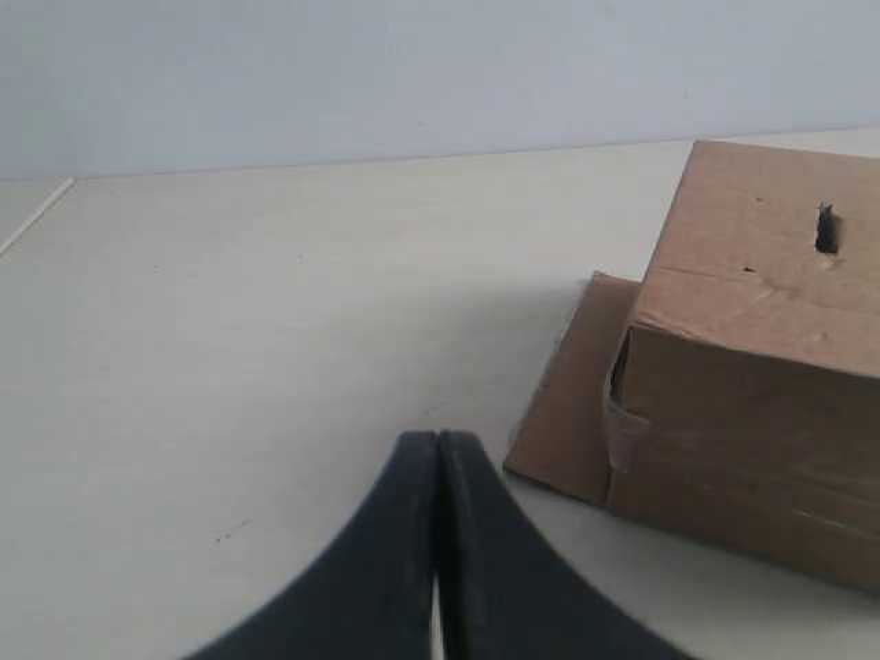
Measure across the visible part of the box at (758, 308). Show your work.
Real size ≈ 21.3 cm
Endpoints: (689, 536), (806, 153)
Size in pixels = √((806 - 689)² + (536 - 153)²) = 400 px
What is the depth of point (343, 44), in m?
0.600
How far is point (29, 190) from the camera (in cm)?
67.0
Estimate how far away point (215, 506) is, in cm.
34.0
